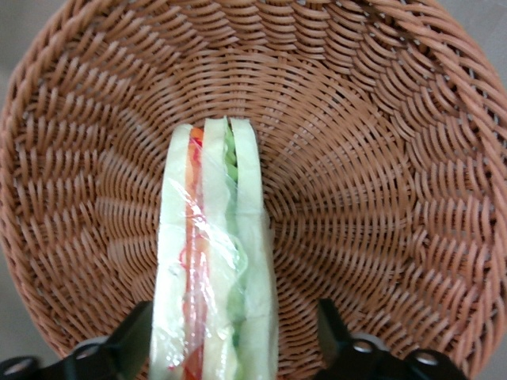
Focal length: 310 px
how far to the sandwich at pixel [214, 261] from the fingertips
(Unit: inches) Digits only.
1.6
